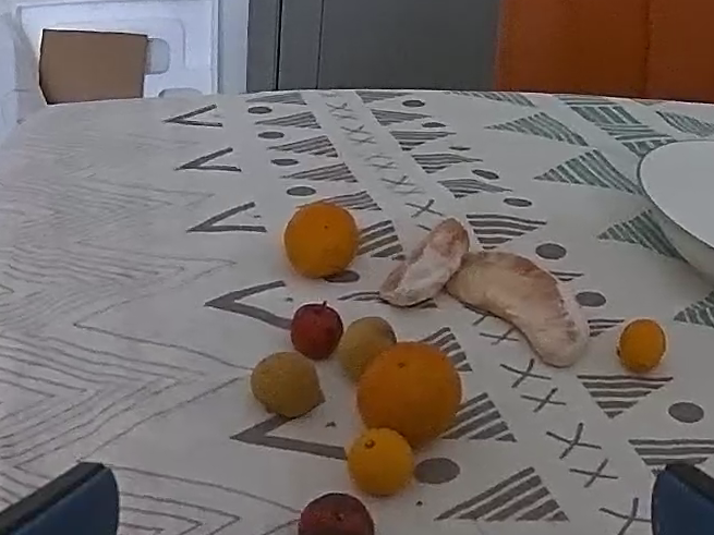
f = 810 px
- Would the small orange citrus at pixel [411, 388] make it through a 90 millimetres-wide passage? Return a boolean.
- true
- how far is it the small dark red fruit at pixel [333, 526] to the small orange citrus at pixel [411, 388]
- From the small dark red fruit at pixel [333, 526] to the small orange citrus at pixel [411, 388] it is 68 millimetres.
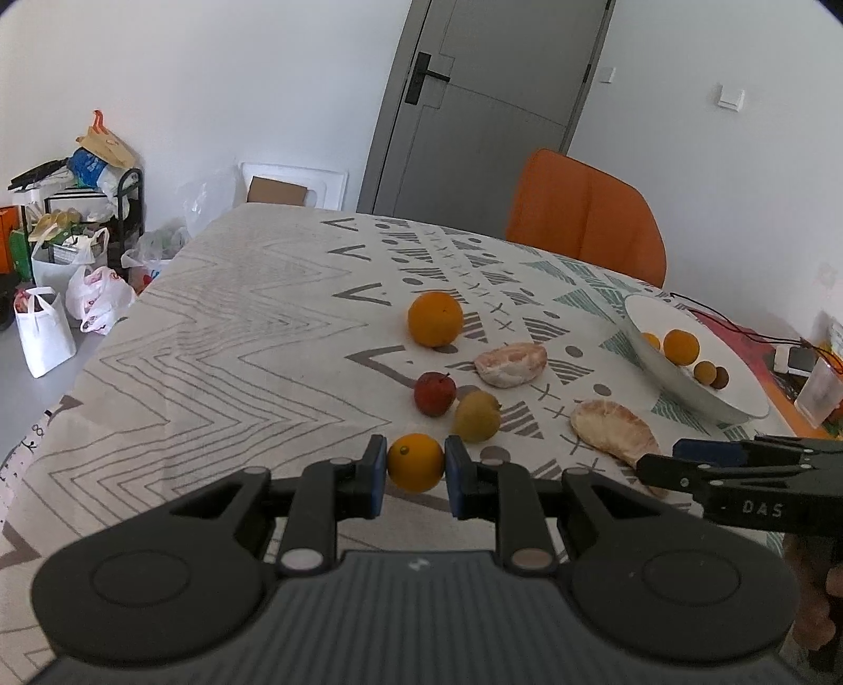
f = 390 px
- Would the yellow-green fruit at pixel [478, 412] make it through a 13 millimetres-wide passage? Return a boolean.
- false
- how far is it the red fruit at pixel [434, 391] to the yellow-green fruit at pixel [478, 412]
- From the red fruit at pixel [434, 391] to the yellow-green fruit at pixel [478, 412] it is 28 millimetres.
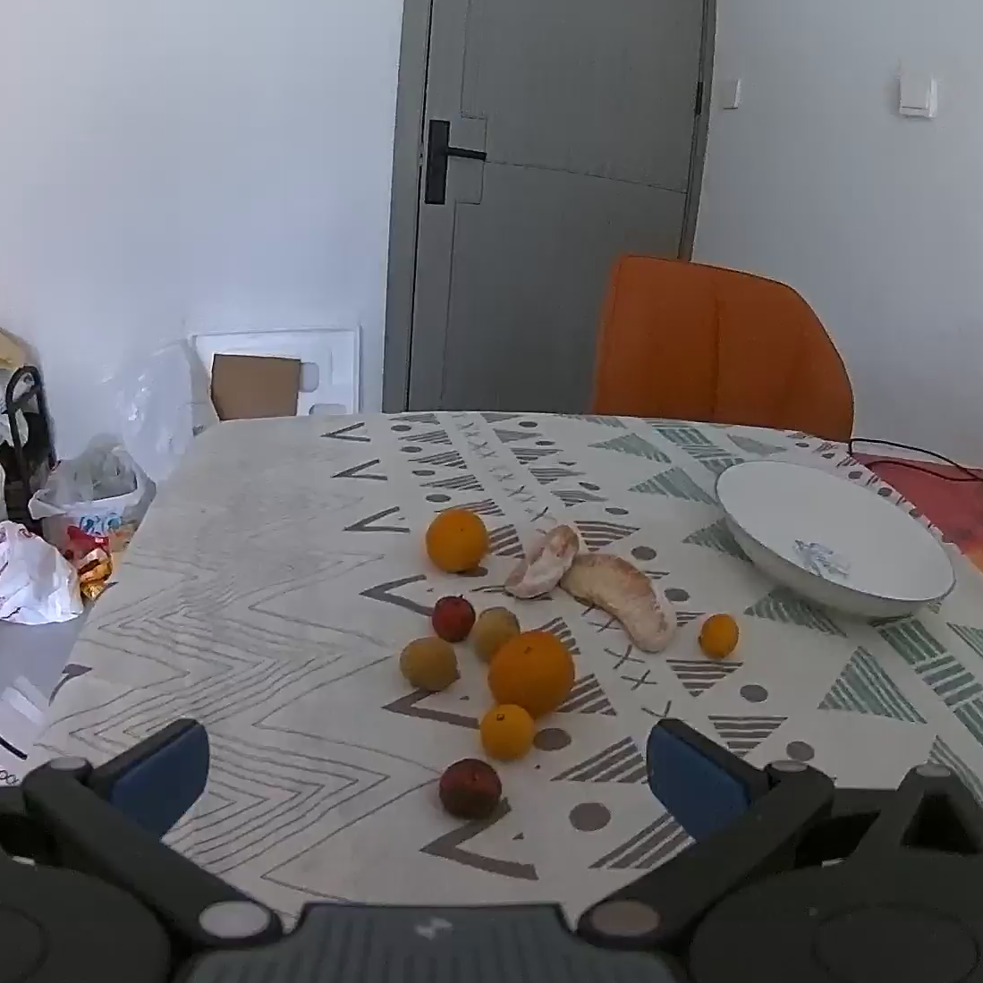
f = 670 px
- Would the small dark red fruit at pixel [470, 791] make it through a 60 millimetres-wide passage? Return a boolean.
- true
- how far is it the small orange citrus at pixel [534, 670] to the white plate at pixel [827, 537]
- From the small orange citrus at pixel [534, 670] to the white plate at pixel [827, 537] it is 339 millimetres.
